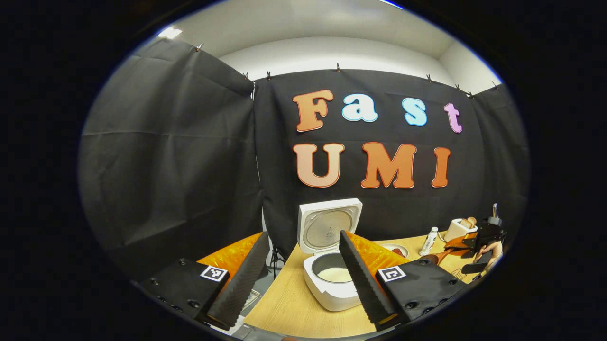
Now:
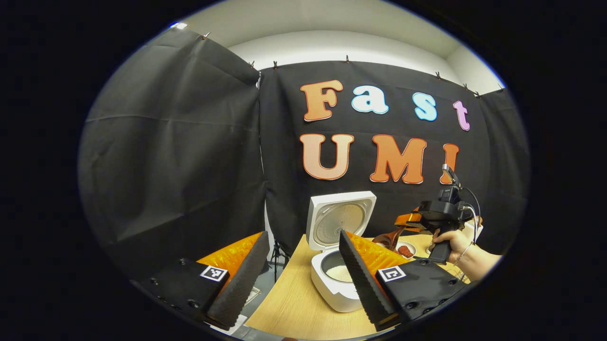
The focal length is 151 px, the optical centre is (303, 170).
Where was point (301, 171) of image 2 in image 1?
[296, 179]
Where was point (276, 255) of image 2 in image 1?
[274, 260]
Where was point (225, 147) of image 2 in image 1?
[223, 158]
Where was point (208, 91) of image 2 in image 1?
[204, 105]
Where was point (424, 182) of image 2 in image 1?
[415, 186]
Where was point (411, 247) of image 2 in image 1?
[404, 250]
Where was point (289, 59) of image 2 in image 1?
[281, 69]
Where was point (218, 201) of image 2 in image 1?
[217, 209]
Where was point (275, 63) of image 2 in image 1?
[268, 73]
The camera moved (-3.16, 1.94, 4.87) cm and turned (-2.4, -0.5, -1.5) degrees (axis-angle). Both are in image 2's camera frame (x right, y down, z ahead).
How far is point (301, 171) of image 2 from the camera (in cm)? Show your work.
Same point in image 1: (296, 179)
Lens distortion: small
With the camera's turn undone = (296, 179) rotated by (2.4, 0.5, 1.5) degrees = (297, 172)
Parallax in x = 297 - 301 = -4 px, too small to triangulate
Estimated depth ≈ 99.9 cm
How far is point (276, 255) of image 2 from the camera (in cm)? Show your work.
Same point in image 1: (274, 260)
Lens distortion: too large to triangulate
Estimated depth ≈ 112.7 cm
